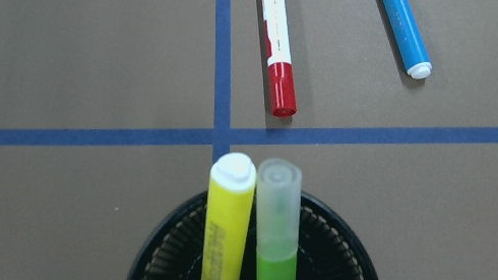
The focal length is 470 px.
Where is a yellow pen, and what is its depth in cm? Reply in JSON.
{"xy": [232, 185], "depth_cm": 15.5}
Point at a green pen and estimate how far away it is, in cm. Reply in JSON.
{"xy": [278, 177], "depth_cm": 16.4}
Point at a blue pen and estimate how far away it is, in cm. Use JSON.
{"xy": [415, 55], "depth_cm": 29.1}
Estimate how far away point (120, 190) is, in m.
0.268
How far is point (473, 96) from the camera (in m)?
0.293
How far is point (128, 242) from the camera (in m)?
0.256
